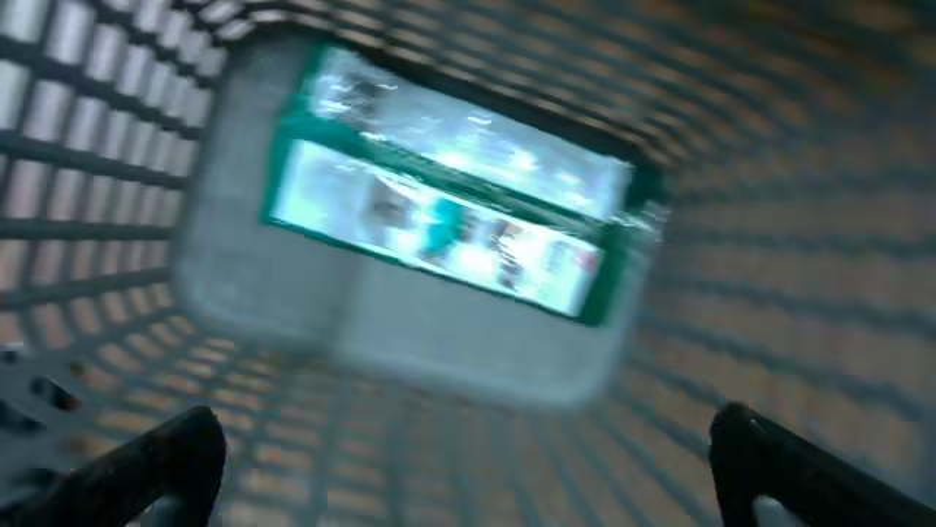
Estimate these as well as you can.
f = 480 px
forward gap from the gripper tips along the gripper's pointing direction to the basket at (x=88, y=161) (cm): 16.3
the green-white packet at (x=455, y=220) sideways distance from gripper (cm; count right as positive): -1.1
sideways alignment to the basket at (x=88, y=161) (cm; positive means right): -19.1
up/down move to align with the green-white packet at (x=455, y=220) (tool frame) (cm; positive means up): -6.0
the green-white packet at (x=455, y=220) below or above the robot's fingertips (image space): above
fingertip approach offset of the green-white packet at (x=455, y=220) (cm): 27.8
